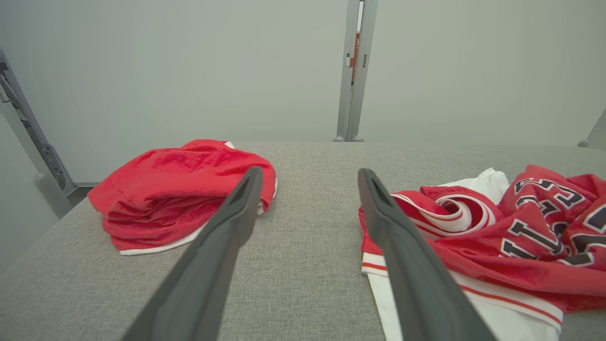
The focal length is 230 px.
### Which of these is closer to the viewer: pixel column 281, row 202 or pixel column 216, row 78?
pixel column 281, row 202

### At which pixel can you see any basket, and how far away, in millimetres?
no basket in this image

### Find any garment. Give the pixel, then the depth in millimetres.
column 521, row 246, 185 mm

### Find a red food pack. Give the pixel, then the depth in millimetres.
not visible

